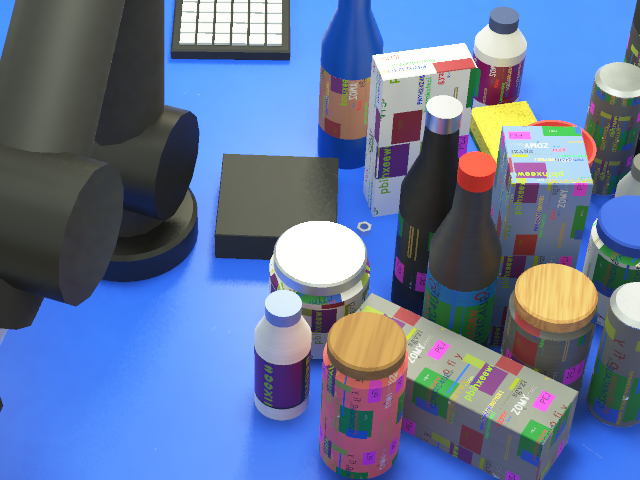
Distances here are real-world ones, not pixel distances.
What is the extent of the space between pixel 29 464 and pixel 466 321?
38.6 cm

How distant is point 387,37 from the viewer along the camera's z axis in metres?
1.70

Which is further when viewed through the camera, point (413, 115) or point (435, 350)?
point (413, 115)

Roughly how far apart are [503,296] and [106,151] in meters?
0.37

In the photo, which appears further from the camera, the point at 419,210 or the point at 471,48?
the point at 471,48

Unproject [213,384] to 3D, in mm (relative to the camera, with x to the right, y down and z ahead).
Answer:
(-94, 127, 1332)

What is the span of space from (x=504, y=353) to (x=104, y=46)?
1.443 ft

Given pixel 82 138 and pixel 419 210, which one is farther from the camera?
pixel 419 210

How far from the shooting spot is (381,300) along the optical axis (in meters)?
1.31

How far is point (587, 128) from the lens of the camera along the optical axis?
1480 mm

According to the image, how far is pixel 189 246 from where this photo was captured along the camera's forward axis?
1.43 meters

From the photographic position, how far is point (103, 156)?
133.8cm

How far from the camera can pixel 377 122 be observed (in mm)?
1413

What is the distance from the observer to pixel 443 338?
1286mm

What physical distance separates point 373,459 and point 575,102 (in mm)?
554

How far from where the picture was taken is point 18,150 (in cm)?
103.5

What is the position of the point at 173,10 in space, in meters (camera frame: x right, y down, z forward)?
(-0.166, -0.260, 1.721)
